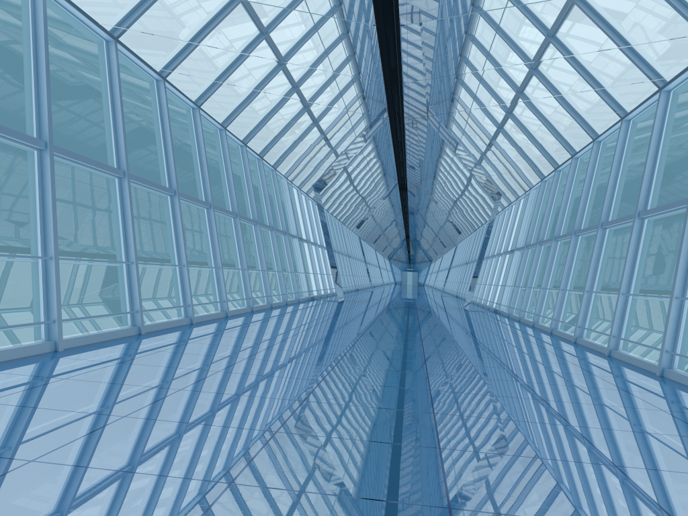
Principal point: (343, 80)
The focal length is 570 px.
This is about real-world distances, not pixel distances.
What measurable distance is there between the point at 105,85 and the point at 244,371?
37.8 meters

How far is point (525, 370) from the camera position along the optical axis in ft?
22.5

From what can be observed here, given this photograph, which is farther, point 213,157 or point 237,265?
point 213,157

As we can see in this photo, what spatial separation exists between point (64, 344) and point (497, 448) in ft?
16.2

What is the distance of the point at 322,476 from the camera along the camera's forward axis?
9.31 feet

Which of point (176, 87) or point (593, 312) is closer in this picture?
point (176, 87)

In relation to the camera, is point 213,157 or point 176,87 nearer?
point 176,87

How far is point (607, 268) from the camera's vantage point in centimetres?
2462

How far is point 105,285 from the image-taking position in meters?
31.2

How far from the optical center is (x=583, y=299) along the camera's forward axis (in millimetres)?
11063

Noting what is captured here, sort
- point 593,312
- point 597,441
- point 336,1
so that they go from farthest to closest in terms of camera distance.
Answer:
point 593,312
point 336,1
point 597,441

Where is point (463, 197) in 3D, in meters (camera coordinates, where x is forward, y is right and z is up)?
(21.34, 4.50, -4.39)

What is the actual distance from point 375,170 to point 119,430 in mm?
12274

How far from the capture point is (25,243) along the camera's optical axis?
35.9 meters

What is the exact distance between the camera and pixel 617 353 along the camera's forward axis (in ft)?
28.6

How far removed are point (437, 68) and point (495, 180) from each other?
1166 cm

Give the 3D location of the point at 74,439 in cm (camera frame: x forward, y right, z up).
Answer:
(316, -150, -199)

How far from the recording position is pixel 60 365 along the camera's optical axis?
17.4ft

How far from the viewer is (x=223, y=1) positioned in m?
6.69

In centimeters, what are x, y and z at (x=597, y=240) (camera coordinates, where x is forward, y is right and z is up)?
(1141, 509, -320)

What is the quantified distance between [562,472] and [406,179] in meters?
13.4

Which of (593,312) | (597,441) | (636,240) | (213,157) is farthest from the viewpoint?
(213,157)

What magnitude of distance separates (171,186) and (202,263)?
18891 millimetres
